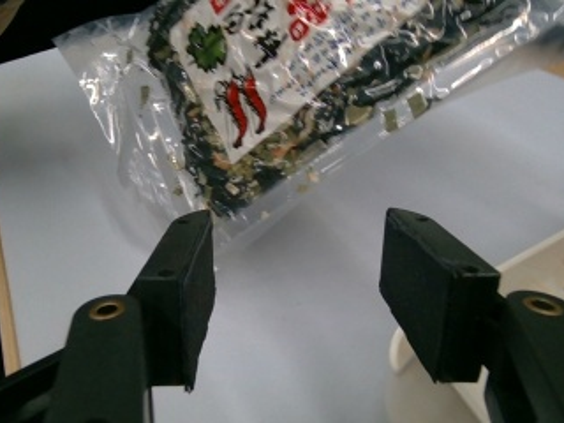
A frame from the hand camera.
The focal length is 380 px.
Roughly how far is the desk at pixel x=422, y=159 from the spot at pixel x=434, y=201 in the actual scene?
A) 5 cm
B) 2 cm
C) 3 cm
A) 5 cm
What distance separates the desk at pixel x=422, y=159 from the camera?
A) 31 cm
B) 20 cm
A) 31 cm
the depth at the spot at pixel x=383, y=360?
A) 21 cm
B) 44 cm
A) 21 cm
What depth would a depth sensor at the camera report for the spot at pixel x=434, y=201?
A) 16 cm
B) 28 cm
B) 28 cm
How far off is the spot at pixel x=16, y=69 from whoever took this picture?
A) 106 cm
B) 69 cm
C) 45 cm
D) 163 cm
C) 45 cm
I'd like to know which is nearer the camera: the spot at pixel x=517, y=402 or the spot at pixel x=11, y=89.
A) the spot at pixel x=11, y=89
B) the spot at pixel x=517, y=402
B) the spot at pixel x=517, y=402
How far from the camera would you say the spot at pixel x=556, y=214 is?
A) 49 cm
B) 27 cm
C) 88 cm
B) 27 cm
